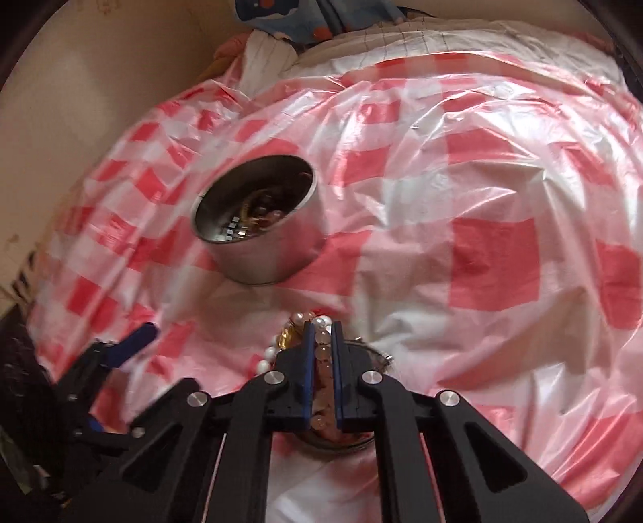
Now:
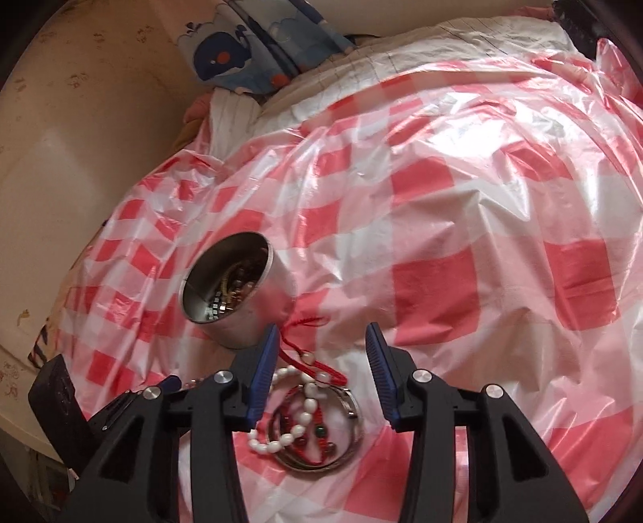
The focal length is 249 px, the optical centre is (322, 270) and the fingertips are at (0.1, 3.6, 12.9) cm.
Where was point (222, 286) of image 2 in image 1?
[242, 211]
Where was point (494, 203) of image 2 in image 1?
[557, 185]
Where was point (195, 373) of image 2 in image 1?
[190, 308]
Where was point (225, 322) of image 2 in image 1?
[244, 246]
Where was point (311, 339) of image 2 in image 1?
[348, 282]
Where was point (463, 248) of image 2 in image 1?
[526, 219]
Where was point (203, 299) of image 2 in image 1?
[215, 223]
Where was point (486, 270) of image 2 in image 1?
[549, 244]
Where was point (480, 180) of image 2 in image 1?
[542, 161]
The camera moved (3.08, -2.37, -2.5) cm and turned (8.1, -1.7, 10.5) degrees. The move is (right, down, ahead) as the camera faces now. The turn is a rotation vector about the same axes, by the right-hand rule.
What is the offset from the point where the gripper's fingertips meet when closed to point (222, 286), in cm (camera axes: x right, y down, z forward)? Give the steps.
In image 1: (242, 211)
Lens distortion: small
Corrected for the turn = (242, 211) rotated by (-8.1, 1.7, -10.5) degrees = (246, 262)
Disparity in x = 246 - 222 = 24 px
Pixels from centre = 246 - 322 = -76 px
Depth = (focal length × move right - pixels from centre × move ahead) / disparity = (249 × 3.08 - (-76) × (-2.5)) / 24 = (766.92 - 190) / 24 = 576.92 / 24 = 24.0 cm
Right of the camera ≈ -10.2 cm
Down from the camera ≈ 1.6 cm
Offset = (right, down, depth) - fingertips = (-10.2, 1.6, 24.0) - (0.1, 3.6, 12.9) = (-10.3, -2.0, 11.1) cm
Is that point where the fingertips would close? no
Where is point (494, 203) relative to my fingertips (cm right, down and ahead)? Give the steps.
In image 1: (557, 185)
Lens distortion: too large to triangulate
Depth by eye ≈ 12.3 cm
Right of the camera ≈ 10.7 cm
Down from the camera ≈ -4.1 cm
Offset = (right, down, depth) - fingertips = (10.7, -4.1, 12.3) - (0.1, 3.6, 12.9) = (10.6, -7.7, -0.6) cm
Is that point where the fingertips would close? no
